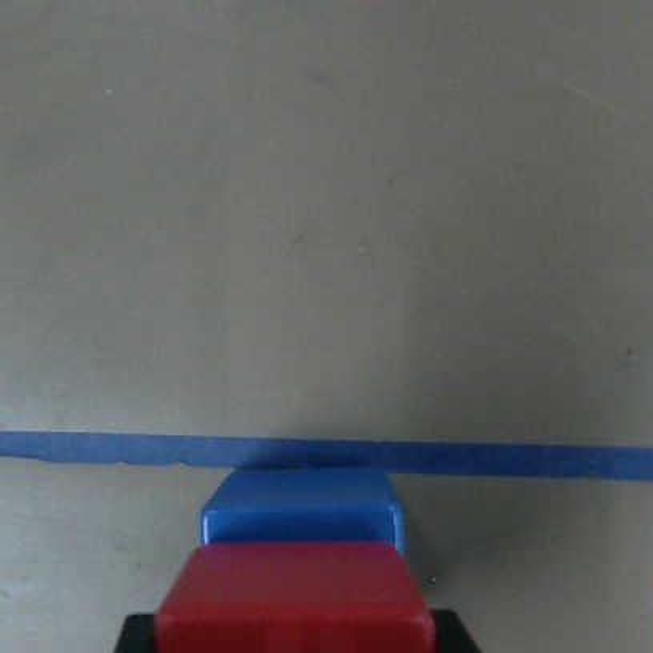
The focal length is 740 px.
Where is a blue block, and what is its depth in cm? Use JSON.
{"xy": [303, 506], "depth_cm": 18.3}
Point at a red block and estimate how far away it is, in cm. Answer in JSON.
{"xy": [296, 640], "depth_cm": 14.0}
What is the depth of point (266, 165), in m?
0.227
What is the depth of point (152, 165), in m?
0.231
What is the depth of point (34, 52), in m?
0.233
